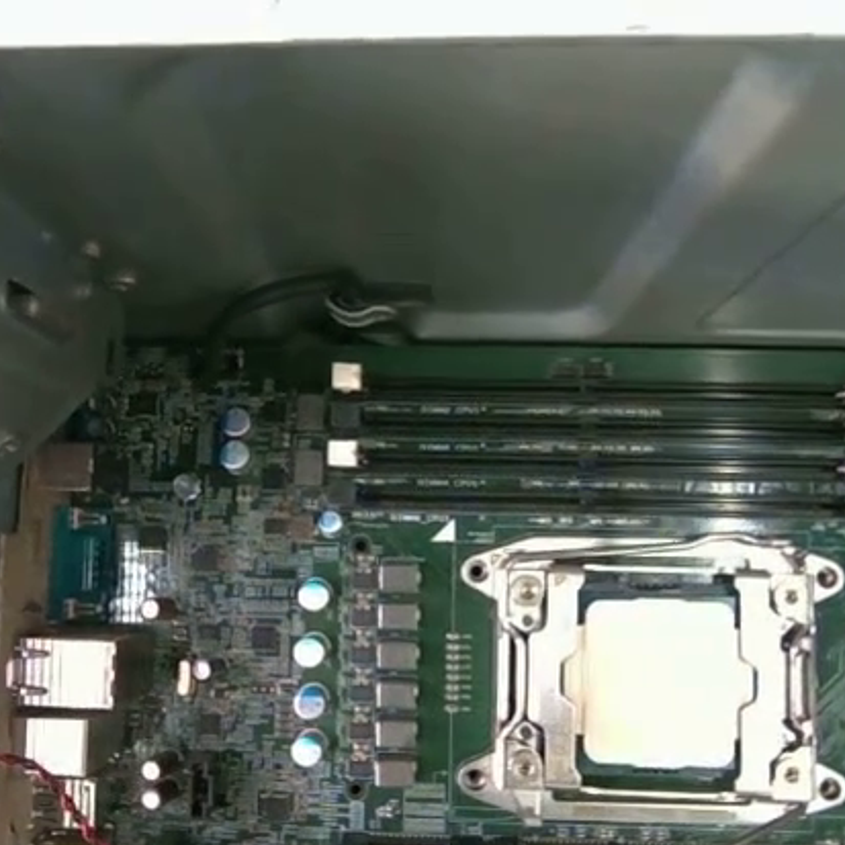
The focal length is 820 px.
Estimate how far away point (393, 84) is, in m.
0.114
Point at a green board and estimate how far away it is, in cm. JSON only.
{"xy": [219, 678], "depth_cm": 22.3}
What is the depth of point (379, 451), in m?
0.223
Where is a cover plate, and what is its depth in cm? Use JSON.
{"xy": [657, 575], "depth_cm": 21.7}
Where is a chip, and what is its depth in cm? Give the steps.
Location: (661, 686)
Opposite edges: (565, 684), (751, 684)
Size in the image = 751 − 565 = 186 px
Actual size ≈ 4.8 cm
Distance = focal length × actual size / size in the image = 820 × 4.8 / 186 = 21.2 cm
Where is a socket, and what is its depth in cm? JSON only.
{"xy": [551, 696], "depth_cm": 21.3}
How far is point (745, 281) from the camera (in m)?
0.179
